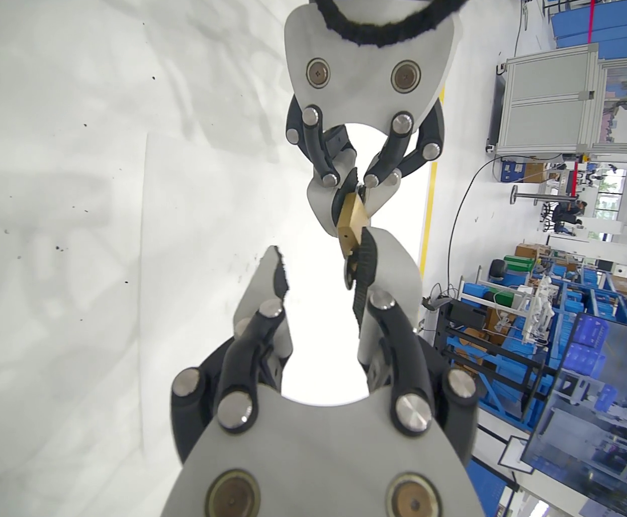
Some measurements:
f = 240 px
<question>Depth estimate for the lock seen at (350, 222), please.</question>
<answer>about 13.4 centimetres</answer>
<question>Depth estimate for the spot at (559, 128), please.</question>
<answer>about 199.4 centimetres</answer>
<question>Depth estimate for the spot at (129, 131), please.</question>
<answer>about 15.5 centimetres</answer>
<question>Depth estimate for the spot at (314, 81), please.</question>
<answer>about 10.2 centimetres</answer>
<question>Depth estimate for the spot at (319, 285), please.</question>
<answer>about 29.6 centimetres</answer>
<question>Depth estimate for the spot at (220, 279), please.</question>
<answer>about 21.8 centimetres</answer>
